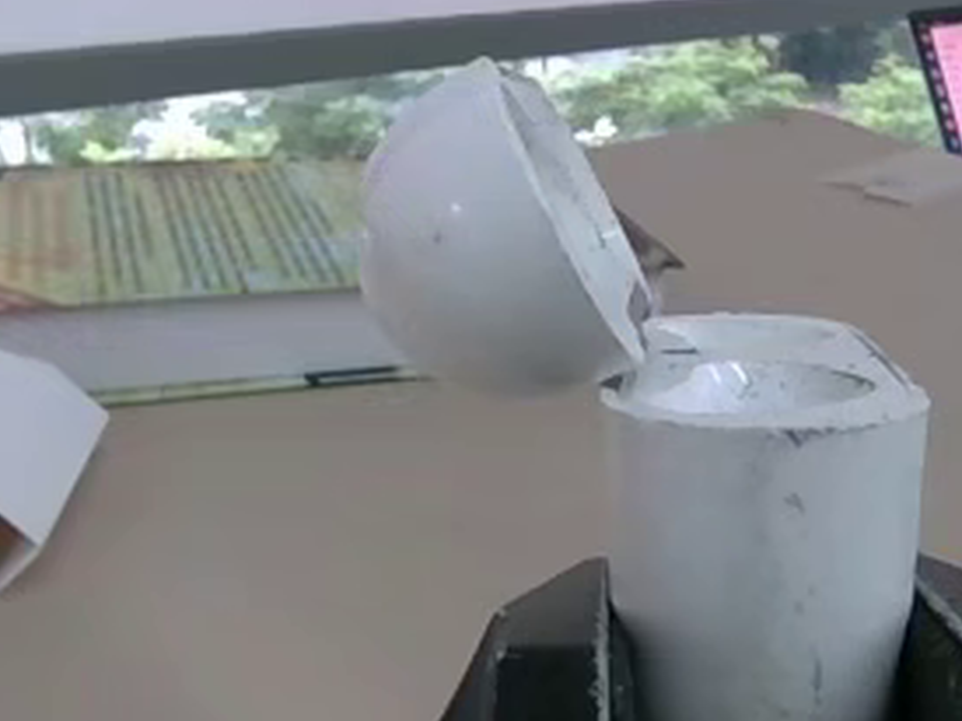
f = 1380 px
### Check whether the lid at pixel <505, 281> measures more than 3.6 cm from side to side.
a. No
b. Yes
a

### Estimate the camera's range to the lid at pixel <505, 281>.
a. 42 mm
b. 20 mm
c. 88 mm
c

